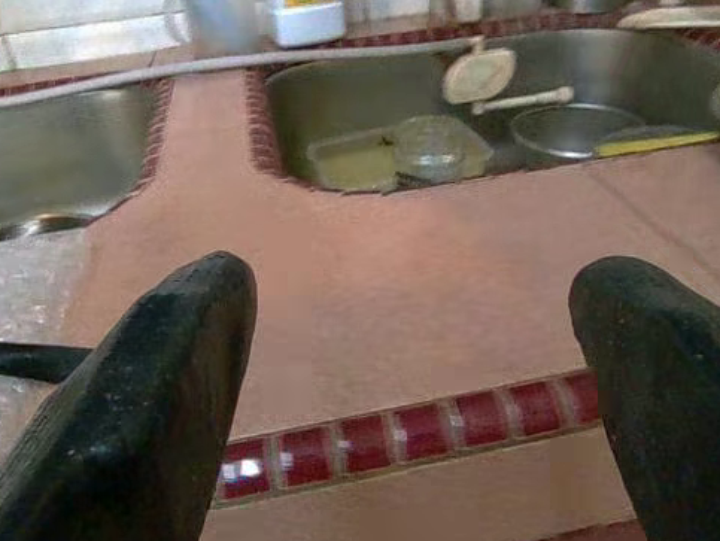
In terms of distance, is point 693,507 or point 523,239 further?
point 523,239

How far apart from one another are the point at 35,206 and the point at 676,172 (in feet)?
1.940

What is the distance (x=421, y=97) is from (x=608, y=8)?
22.5cm

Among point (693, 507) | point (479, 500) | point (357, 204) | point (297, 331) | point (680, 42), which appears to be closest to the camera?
point (693, 507)

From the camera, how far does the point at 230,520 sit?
0.635 ft

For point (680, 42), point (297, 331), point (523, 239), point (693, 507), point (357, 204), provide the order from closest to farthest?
1. point (693, 507)
2. point (297, 331)
3. point (523, 239)
4. point (357, 204)
5. point (680, 42)

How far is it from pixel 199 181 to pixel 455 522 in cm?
24.7

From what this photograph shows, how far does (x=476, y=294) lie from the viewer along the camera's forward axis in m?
0.252

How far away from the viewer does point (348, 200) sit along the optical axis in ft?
1.083

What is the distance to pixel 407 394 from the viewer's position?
21.0cm

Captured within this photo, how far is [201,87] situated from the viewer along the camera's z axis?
525 mm

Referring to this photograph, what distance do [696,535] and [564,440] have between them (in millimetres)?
141

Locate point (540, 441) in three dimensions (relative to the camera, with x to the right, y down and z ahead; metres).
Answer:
(0.060, 0.057, 0.202)

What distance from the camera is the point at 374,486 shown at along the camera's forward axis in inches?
7.79

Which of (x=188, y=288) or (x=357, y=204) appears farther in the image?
(x=357, y=204)

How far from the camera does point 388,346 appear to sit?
0.756 feet

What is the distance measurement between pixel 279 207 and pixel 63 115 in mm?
365

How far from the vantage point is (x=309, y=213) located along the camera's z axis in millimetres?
321

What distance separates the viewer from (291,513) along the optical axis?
0.648 feet

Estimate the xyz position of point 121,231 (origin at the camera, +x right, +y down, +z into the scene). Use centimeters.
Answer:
(-13.0, -2.1, 32.3)

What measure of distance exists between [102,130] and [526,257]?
47.5 cm

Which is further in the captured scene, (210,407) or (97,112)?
(97,112)

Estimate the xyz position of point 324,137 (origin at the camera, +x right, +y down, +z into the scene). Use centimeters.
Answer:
(-3.8, -13.8, 61.7)
